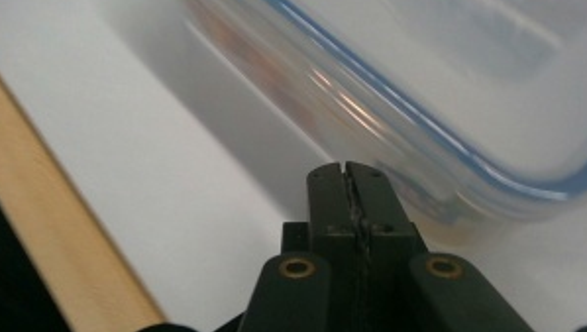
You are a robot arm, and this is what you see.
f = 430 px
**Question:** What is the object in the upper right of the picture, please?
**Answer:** A clear container with a blue rim

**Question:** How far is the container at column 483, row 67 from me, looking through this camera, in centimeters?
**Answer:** 19.0

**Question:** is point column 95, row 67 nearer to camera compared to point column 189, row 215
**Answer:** No

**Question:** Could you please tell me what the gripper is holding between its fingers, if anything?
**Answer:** Nothing, the fingers are closed.

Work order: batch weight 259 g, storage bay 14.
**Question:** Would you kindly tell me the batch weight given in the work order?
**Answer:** 259 g

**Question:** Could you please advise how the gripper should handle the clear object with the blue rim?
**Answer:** Grip it gently by a side or edge and keep it level.

